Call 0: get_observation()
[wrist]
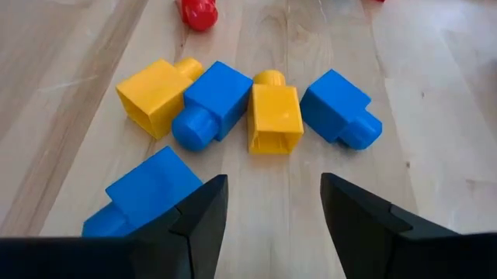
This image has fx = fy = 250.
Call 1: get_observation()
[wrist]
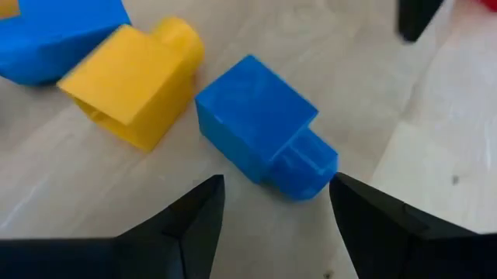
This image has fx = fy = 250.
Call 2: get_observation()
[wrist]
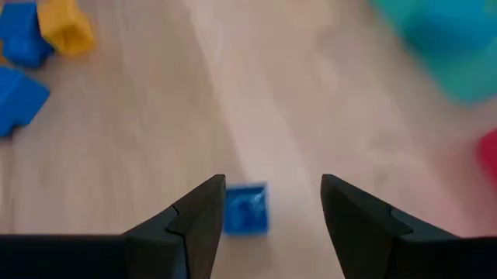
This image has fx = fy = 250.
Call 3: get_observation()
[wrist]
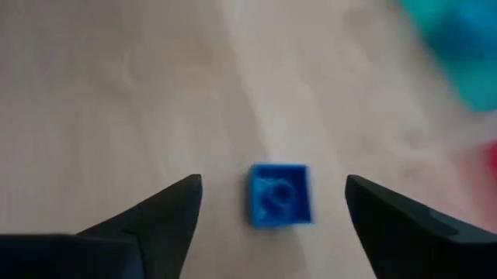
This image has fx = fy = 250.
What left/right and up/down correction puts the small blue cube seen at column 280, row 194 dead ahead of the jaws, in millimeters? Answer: 6 millimetres to the right; 20 millimetres down.
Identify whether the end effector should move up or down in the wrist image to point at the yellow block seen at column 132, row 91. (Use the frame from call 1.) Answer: Up.
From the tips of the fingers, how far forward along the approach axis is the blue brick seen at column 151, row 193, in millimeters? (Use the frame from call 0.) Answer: 12 millimetres.
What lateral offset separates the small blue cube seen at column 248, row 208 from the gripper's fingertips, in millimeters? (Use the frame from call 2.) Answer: 12 millimetres to the left.
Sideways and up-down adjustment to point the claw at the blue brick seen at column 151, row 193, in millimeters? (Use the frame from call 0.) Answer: 59 millimetres to the left; 13 millimetres down.
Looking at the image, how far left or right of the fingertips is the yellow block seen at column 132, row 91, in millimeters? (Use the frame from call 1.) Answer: 53 millimetres to the left.
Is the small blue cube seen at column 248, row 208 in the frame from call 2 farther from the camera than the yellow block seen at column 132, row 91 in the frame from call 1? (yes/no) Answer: Yes.
